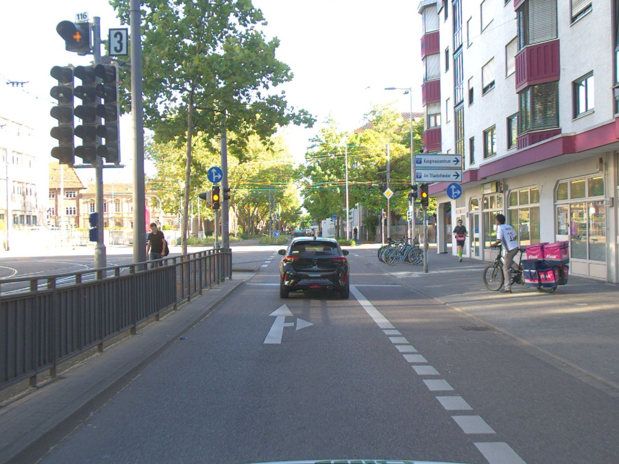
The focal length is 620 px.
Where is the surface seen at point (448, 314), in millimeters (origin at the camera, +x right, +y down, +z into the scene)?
(2762, 1553, 12313)

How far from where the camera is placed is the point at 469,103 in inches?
1214

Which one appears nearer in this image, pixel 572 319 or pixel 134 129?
pixel 572 319

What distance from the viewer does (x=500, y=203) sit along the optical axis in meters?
31.4

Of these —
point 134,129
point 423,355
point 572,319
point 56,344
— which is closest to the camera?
point 56,344

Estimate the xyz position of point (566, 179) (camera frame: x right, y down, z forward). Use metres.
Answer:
(8.20, -1.60, 19.63)

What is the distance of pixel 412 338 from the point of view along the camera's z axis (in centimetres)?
939

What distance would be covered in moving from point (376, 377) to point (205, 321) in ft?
16.8

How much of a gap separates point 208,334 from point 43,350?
12.8 ft

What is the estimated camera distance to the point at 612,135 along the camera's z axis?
47.7 feet

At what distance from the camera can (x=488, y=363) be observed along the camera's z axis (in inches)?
296

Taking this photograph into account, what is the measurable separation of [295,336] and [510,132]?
59.8 ft

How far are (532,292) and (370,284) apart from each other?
5771 mm

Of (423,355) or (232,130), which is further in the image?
(232,130)

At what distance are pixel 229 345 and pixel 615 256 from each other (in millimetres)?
12116

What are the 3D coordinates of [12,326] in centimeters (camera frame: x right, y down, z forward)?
(-249, 76, 535)

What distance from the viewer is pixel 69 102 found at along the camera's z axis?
9.08m

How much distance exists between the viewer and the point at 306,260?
14.3 meters

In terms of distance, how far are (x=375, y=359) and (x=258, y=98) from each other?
32.1 ft

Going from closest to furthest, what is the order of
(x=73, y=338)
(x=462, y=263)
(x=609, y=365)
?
1. (x=73, y=338)
2. (x=609, y=365)
3. (x=462, y=263)

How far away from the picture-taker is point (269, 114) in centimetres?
1689

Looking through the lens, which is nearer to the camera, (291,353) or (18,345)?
(18,345)

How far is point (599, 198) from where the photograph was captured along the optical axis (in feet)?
57.2
